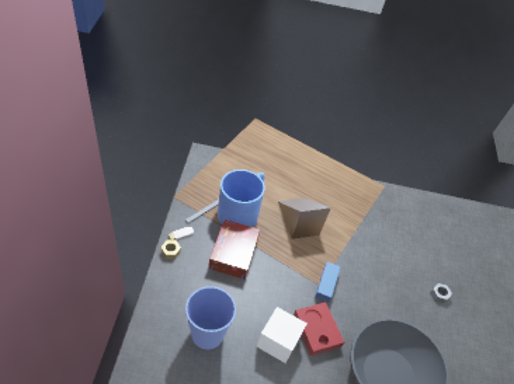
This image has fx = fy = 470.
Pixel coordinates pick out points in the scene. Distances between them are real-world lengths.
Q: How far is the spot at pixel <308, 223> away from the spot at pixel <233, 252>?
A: roughly 164 millimetres
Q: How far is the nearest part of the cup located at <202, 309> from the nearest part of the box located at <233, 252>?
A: roughly 95 millimetres
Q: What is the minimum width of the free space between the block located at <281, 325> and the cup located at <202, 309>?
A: roughly 53 millimetres
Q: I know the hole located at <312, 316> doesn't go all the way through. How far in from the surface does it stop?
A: roughly 4 millimetres
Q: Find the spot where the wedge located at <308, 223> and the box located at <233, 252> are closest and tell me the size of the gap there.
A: roughly 70 millimetres
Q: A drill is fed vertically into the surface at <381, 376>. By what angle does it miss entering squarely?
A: roughly 0°
